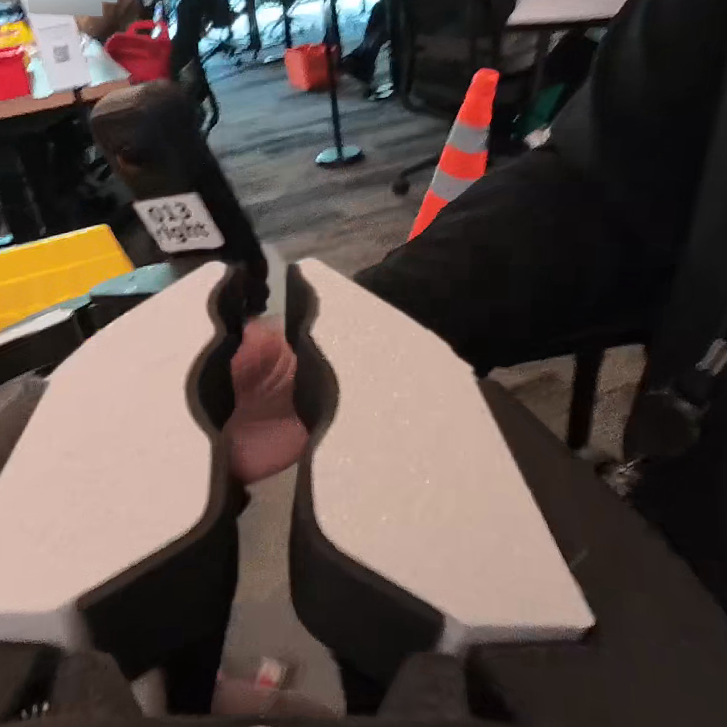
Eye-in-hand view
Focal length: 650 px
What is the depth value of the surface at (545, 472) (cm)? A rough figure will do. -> 8 cm
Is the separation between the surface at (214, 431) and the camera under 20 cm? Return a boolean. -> True
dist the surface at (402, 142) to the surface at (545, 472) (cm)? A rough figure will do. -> 358 cm
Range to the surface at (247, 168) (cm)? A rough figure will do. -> 334 cm
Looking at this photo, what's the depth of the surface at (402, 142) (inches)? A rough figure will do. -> 136 in
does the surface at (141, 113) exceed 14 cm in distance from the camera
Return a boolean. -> True
